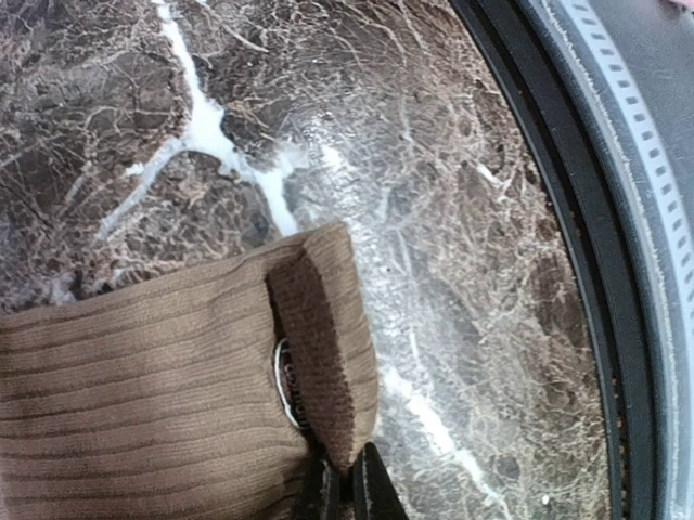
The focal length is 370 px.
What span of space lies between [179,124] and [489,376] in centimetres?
12.6

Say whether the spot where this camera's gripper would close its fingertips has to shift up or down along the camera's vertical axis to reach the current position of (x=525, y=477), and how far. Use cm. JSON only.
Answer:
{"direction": "down", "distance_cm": 2.8}

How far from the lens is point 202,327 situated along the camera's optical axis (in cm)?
9.0

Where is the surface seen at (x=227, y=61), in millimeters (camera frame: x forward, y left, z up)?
(104, 35, 64)

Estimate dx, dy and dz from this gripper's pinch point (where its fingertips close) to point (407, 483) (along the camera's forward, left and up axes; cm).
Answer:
(1.0, -1.9, -1.6)

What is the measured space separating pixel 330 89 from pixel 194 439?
0.110m

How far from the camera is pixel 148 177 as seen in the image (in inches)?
3.72

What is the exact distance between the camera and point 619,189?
0.465 ft

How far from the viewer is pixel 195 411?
0.283ft

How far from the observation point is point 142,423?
0.082 metres

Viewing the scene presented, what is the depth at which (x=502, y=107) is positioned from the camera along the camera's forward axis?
12.8cm

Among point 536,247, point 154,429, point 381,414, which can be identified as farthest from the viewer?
point 536,247

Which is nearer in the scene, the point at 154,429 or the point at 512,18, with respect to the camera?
the point at 154,429

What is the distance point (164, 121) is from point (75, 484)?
0.358ft

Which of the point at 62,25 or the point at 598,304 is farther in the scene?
the point at 598,304

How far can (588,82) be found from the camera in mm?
142

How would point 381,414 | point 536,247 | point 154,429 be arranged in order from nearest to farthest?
1. point 154,429
2. point 381,414
3. point 536,247

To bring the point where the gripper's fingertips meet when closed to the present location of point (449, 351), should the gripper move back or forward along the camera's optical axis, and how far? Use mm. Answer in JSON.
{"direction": "forward", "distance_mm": 18}

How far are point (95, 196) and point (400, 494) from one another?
12.9cm

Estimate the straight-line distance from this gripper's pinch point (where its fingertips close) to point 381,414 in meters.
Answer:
0.017

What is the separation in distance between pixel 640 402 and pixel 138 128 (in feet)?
0.790

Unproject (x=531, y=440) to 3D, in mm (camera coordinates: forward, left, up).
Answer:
(115, -72, -67)

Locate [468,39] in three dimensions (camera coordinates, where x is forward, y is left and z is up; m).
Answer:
(0.129, -0.054, 0.092)

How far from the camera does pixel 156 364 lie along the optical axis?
85mm

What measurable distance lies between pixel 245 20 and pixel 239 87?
2.9 centimetres

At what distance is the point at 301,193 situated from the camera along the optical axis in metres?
0.105

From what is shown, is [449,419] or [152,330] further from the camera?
[449,419]
